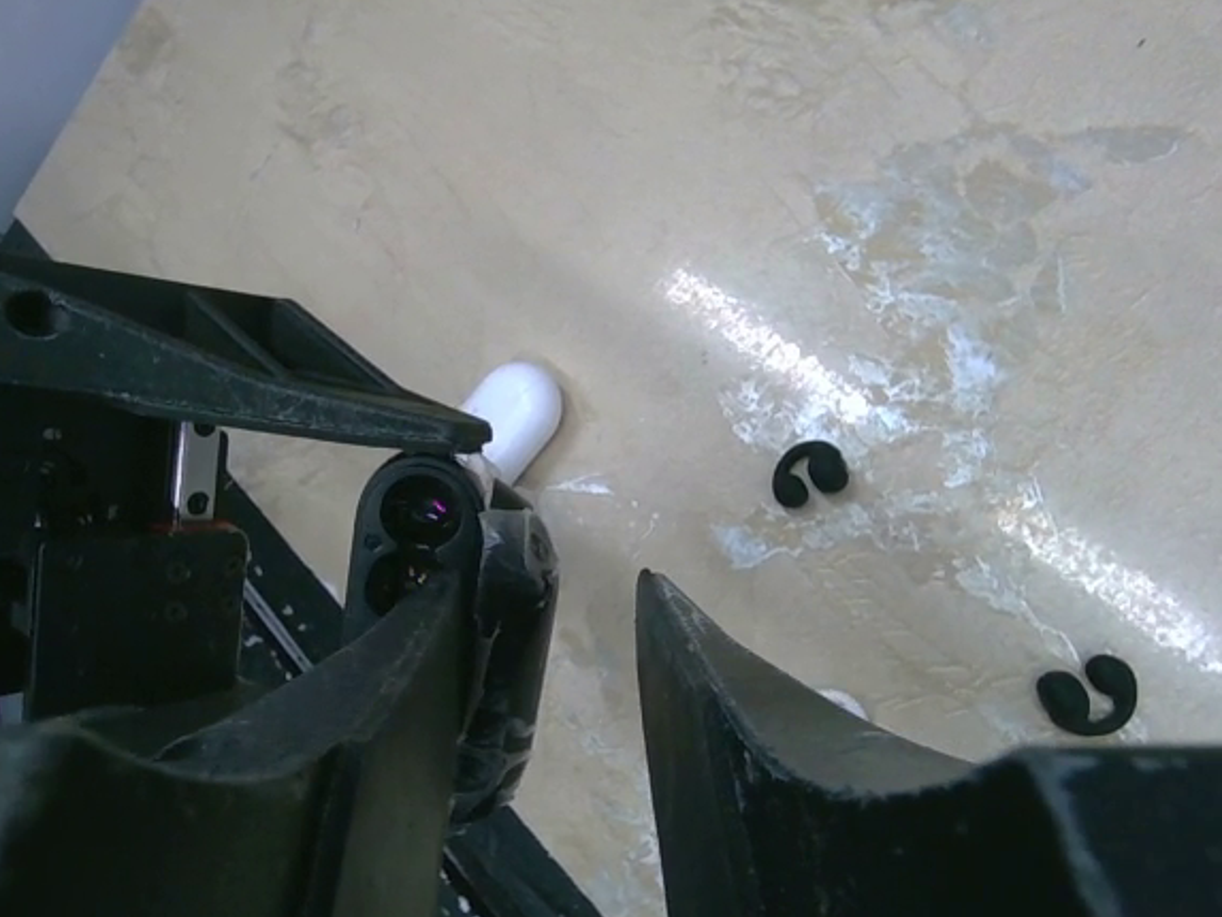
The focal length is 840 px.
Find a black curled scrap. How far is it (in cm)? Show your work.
Location: (1063, 698)
Edges: (1048, 713), (1135, 683)
Apparent size = sqrt((1135 - 1048)**2 + (713 - 683)**2) = 92 px
Actual size ~ 2.6 cm
Depth = focal length * actual size / apparent size = 840 * 2.6 / 92 = 23.7 cm
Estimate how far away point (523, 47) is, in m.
0.401
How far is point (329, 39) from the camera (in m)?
0.464
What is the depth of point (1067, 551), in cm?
26.7
